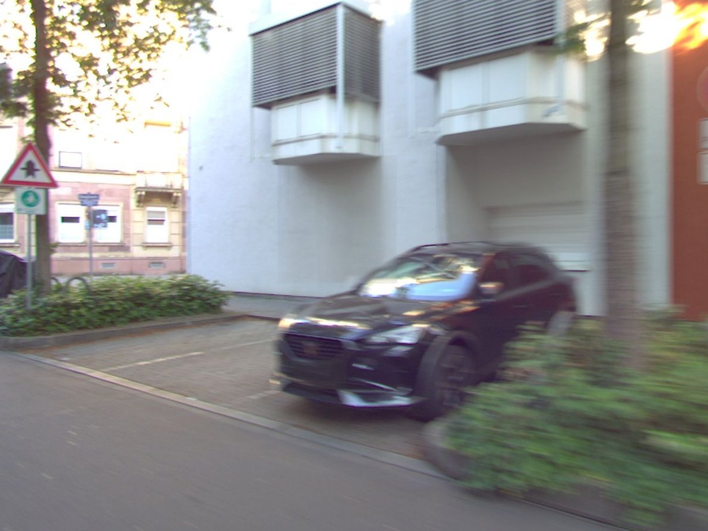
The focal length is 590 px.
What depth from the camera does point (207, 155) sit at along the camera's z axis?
17.2m

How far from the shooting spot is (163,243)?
3194 cm

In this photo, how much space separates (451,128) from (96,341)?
686 cm

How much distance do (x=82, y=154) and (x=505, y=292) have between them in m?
29.2

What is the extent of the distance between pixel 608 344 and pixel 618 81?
512 centimetres

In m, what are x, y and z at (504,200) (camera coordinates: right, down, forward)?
(3.67, -1.54, 14.11)

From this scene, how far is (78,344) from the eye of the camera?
975 cm

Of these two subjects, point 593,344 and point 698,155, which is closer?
point 593,344

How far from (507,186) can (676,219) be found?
17.5 ft

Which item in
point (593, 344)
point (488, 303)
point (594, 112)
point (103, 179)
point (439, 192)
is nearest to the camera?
point (488, 303)

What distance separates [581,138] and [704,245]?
258 cm

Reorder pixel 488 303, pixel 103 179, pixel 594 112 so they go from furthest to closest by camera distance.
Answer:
pixel 103 179 > pixel 594 112 > pixel 488 303

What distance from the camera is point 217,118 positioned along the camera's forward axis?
16797 millimetres

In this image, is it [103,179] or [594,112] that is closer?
[594,112]

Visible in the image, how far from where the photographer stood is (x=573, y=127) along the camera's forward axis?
965 centimetres

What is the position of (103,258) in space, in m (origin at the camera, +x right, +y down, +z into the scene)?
(-12.48, -0.35, 30.77)

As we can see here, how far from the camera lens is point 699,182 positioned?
8776mm

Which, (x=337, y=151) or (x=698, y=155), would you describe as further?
(x=337, y=151)

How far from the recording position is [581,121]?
9.56m

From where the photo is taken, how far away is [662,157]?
29.3 feet

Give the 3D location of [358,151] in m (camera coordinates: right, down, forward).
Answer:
(0.11, -2.35, 12.43)

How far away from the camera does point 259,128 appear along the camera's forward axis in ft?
51.2

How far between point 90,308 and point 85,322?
22cm
